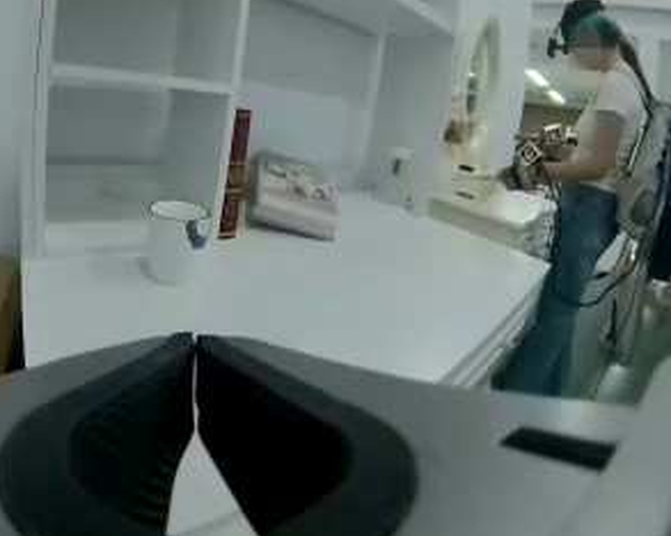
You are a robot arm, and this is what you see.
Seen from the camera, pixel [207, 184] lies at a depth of 20.4 inches.
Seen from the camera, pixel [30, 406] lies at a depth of 2.2 inches.
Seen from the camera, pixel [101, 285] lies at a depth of 14.0 inches.
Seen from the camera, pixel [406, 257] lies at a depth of 28.5 inches.
